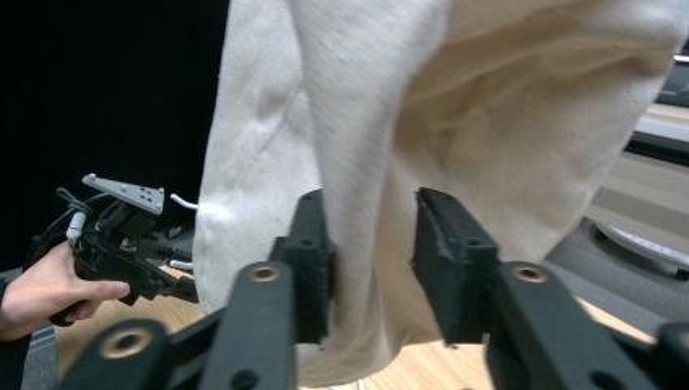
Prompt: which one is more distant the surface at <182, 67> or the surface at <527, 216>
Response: surface at <182, 67>

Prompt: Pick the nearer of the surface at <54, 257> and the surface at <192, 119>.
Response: surface at <54, 257>

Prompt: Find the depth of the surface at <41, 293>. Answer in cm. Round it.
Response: 31

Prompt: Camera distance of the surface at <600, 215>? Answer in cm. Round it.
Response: 125

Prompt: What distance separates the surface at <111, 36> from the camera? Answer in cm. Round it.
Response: 97

